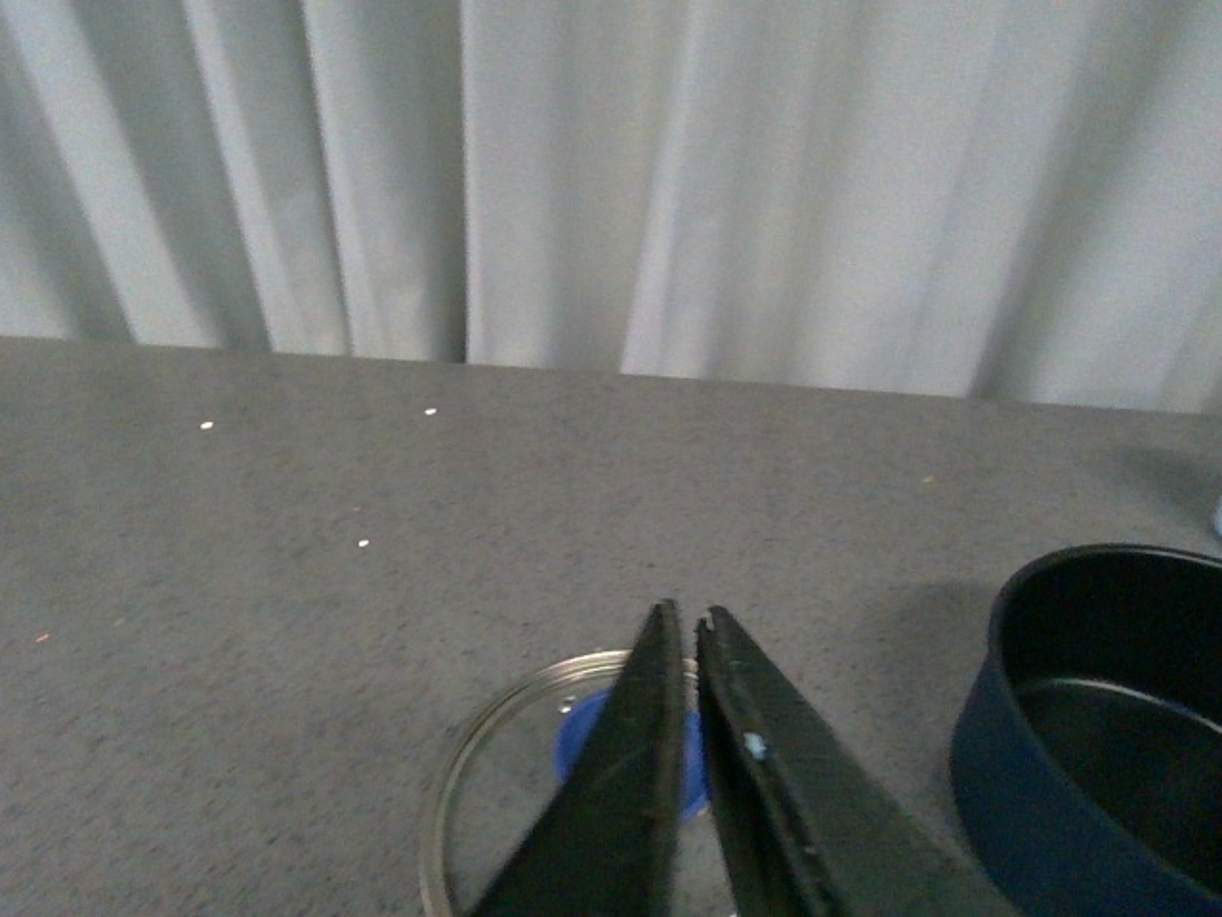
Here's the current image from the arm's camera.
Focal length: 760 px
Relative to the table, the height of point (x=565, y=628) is 0.000m.
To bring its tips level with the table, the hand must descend 0.216m.
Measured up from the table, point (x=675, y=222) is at 0.135m.
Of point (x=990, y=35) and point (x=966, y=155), point (x=966, y=155) is lower.
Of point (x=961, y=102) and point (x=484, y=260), point (x=484, y=260) is lower.
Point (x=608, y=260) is 0.096m above the table.
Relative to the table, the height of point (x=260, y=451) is 0.000m.
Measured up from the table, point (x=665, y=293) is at 0.080m.
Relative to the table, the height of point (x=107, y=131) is 0.184m.
